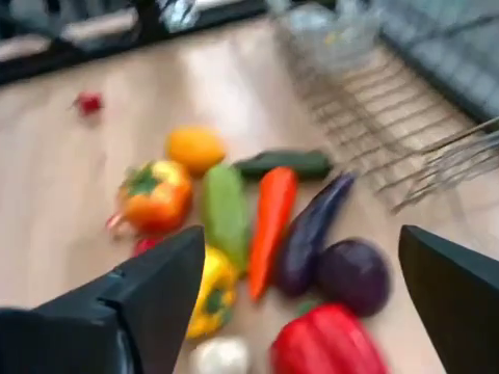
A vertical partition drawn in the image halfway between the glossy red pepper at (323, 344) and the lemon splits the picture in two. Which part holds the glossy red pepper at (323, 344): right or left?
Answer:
right
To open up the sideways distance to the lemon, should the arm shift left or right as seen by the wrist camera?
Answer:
right
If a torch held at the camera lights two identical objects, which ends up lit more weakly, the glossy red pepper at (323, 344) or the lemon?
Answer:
the lemon
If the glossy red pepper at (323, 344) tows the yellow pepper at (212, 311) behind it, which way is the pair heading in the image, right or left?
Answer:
right
